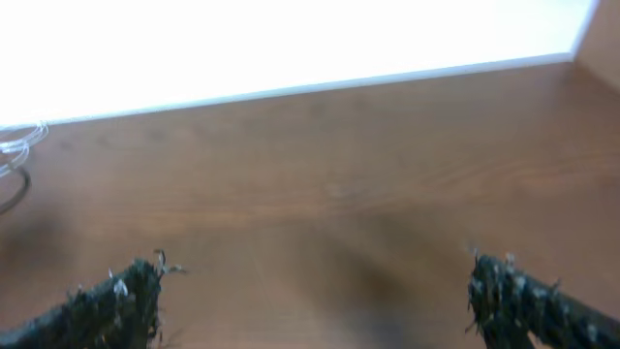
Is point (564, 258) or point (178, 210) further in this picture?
point (178, 210)

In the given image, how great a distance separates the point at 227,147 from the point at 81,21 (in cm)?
35.8

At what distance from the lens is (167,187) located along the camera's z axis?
0.52 meters

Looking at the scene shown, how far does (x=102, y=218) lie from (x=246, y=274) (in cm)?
26.8

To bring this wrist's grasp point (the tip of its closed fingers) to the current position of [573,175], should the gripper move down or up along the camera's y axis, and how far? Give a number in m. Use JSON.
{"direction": "up", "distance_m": 0.031}

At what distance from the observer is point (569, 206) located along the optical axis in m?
0.41

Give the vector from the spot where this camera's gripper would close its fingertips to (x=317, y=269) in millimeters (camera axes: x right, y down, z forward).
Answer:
(13, 83, 290)

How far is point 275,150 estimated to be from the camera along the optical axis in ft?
1.82

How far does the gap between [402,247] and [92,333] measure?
36.8cm

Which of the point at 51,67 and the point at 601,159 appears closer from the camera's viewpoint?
the point at 601,159

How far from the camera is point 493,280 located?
0.08m

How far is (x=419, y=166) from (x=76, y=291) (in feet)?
1.66

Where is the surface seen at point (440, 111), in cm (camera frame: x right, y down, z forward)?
(24.7, -11.3, 58.1)

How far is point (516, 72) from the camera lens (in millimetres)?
649

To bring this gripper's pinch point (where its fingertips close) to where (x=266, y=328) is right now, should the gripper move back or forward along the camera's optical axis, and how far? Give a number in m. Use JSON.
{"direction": "forward", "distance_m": 0.247}

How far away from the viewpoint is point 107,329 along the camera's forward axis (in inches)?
2.93

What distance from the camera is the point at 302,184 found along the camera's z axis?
1.604ft

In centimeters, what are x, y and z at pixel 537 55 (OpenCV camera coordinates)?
(48.0, -24.4, 64.8)

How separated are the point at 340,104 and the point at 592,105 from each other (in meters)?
0.44

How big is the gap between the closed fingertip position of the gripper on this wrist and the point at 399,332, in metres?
0.28

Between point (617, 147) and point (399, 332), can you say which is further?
point (617, 147)

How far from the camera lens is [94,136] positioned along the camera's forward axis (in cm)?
65.5

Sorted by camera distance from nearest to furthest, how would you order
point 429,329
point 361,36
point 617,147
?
point 429,329 < point 617,147 < point 361,36

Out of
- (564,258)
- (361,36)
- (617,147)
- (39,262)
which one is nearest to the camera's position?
(564,258)

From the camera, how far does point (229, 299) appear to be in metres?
0.37

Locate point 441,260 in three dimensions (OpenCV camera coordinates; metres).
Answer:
(0.161, 0.104, 0.374)

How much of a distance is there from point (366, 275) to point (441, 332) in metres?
0.09
